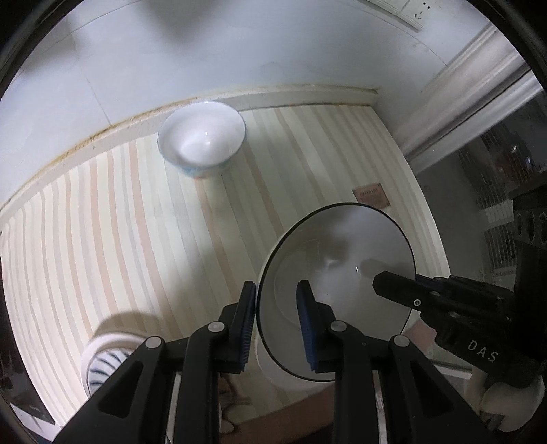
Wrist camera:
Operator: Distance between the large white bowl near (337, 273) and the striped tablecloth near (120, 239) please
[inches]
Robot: I get 10.4 in.
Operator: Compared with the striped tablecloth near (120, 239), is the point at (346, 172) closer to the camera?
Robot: no
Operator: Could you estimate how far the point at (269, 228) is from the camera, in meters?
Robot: I'd estimate 0.275 m.
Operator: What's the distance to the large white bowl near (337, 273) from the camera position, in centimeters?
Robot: The camera is 15.6 cm from the large white bowl near (337, 273).
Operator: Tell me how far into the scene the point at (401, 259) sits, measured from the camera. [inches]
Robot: It's 5.1 in away.
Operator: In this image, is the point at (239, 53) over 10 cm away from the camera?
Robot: yes
